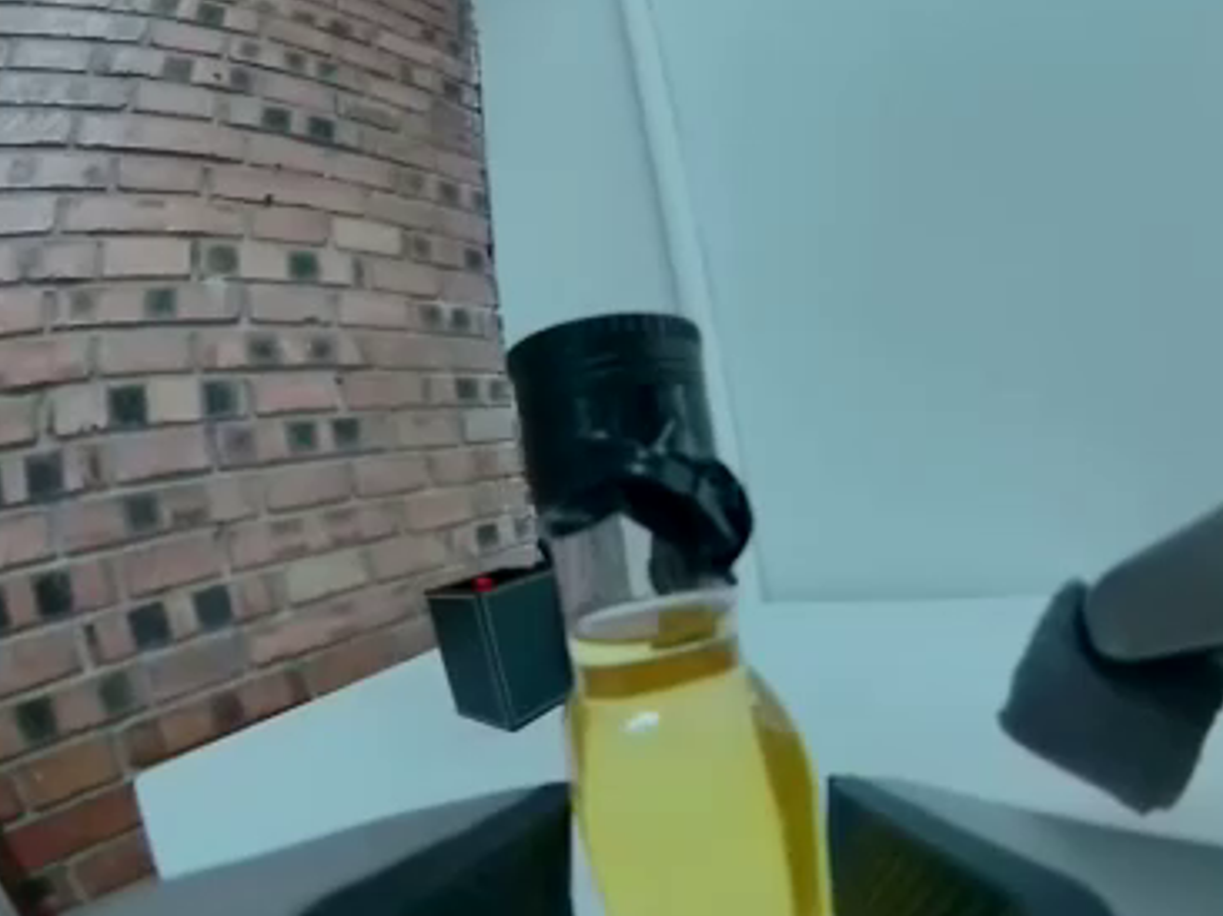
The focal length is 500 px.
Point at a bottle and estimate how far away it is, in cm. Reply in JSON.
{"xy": [693, 773], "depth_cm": 7.2}
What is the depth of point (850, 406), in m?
0.54
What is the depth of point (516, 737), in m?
0.36
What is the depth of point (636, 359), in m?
0.08
